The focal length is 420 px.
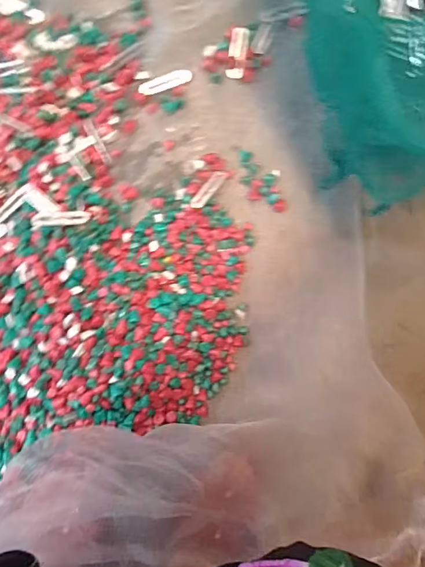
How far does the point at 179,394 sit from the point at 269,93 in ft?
1.273

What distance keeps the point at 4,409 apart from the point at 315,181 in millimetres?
456

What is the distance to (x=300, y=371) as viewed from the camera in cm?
54.4

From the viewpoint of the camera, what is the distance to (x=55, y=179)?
1.583ft

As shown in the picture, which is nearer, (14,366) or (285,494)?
(14,366)

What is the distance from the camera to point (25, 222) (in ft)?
1.595

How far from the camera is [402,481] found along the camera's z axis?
1.749 ft

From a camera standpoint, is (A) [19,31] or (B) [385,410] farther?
(B) [385,410]

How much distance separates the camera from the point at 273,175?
20.69 inches

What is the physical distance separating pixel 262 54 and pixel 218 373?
1.299 ft

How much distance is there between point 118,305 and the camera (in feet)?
1.626

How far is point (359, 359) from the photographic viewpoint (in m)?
0.546

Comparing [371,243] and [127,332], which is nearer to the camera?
[127,332]

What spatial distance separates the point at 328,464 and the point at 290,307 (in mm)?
208

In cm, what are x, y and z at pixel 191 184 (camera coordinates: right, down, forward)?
(-2.6, -12.2, 52.0)

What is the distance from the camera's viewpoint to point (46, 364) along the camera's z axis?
1.533ft

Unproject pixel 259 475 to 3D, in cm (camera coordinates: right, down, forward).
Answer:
(5.8, 23.7, 52.6)

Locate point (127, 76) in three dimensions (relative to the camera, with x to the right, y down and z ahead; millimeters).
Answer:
(-99, -243, 497)

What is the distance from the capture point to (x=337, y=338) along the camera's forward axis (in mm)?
544

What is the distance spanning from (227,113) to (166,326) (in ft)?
0.900

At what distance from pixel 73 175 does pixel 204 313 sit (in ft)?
0.732
